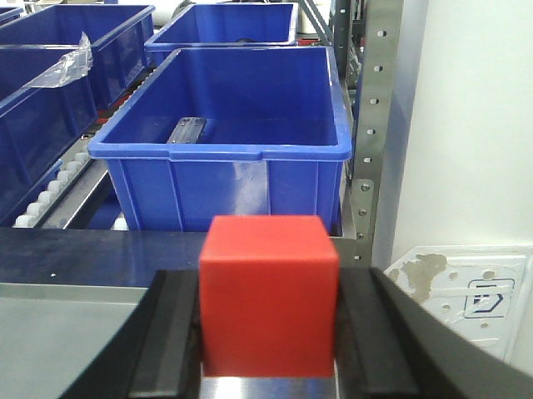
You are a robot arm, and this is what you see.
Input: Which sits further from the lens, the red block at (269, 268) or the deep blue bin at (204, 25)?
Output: the deep blue bin
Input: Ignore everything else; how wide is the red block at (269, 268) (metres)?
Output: 0.032 metres
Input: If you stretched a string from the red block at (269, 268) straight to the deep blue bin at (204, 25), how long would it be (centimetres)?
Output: 131.6 centimetres
